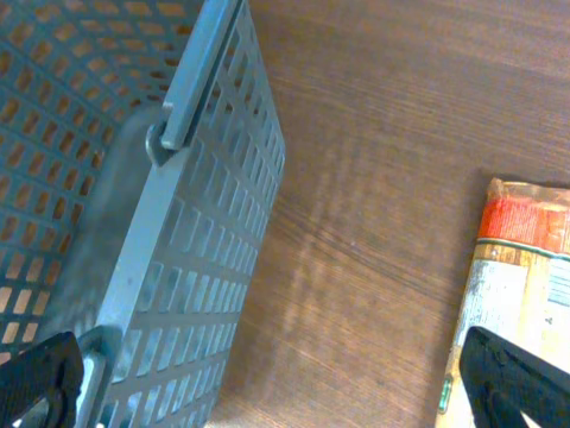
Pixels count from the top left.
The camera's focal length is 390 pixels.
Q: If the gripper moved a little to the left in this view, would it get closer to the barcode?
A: no
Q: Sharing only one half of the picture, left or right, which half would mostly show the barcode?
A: right
